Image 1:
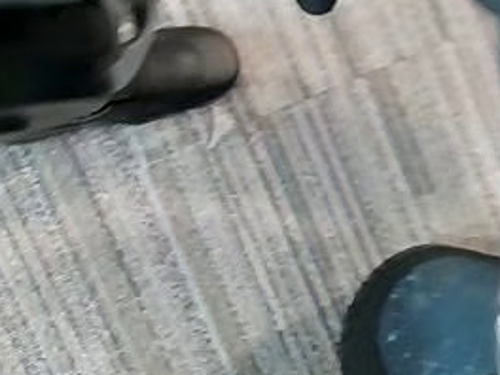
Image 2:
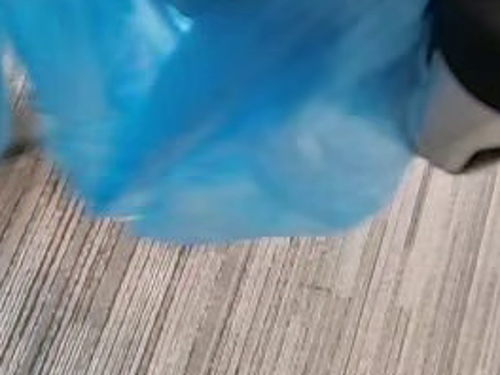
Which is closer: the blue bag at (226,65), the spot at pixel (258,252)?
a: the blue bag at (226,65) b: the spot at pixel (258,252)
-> a: the blue bag at (226,65)
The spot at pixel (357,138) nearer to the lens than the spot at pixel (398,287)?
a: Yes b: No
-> a: Yes
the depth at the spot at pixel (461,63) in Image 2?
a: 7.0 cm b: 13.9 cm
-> a: 7.0 cm
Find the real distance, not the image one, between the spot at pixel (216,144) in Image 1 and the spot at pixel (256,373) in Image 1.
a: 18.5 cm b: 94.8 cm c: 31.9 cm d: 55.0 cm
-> a: 18.5 cm
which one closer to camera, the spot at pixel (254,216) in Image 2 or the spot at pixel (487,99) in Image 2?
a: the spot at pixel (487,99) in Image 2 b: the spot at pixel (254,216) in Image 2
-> a: the spot at pixel (487,99) in Image 2
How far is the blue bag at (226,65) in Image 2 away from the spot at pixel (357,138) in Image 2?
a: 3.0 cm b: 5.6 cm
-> a: 3.0 cm
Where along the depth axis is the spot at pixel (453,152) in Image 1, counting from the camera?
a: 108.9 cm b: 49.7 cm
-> b: 49.7 cm
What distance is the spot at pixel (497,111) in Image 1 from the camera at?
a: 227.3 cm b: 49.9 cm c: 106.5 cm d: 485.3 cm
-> b: 49.9 cm
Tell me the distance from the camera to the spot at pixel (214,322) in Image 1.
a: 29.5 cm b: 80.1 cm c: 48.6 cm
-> c: 48.6 cm
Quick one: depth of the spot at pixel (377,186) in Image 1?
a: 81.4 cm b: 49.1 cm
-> b: 49.1 cm
